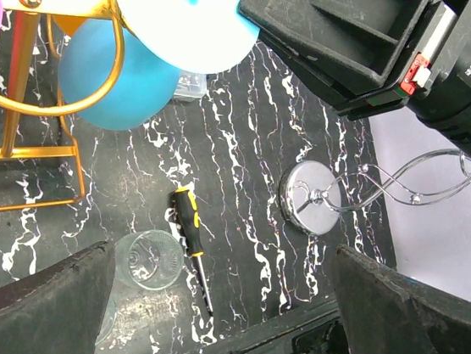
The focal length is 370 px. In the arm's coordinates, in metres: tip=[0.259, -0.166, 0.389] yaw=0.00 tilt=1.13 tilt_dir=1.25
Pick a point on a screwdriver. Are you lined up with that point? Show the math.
Screwdriver: at (185, 201)
Where the gripper would land, going straight down: (60, 259)
Error right in the picture ≈ 0.159 m
Error up in the picture ≈ 0.084 m
Picture right, in the arm's axes = (cos(yaw), sin(yaw)) = (cos(0.00), sin(0.00)) = (1.000, 0.000)
Picture up, in the arm's axes = (-sin(yaw), cos(yaw)) = (0.000, 1.000)
Move = error right * picture right + error up * picture up = 0.159 * (1.000, 0.000) + 0.084 * (0.000, 1.000) = (0.159, 0.084) m
Goal = tip + move = (0.259, -0.166) + (0.159, 0.084) = (0.418, -0.082) m
Distance to move = sqrt(0.159^2 + 0.084^2) = 0.180 m
Lined up (within 0.02 m)? 0.180 >= 0.02, so no
